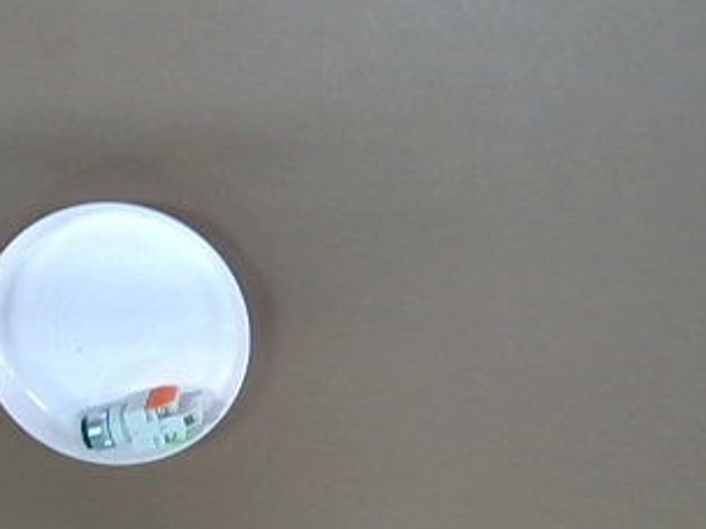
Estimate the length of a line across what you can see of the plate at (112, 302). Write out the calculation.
Real span ≈ 17.9 cm
Edges: (113, 203), (113, 462)
Apparent span = 462 − 203 = 259 px
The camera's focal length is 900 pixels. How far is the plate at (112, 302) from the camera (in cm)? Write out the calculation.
Distance from the camera = focal length × real span / apparent span = 900 × 17.9 / 259 = 62.2 cm
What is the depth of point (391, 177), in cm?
59.5
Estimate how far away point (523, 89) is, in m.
0.58
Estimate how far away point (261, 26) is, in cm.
57.6
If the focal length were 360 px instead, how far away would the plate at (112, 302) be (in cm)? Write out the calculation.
Distance from the camera = focal length × real span / apparent span = 360 × 17.9 / 259 = 24.9 cm
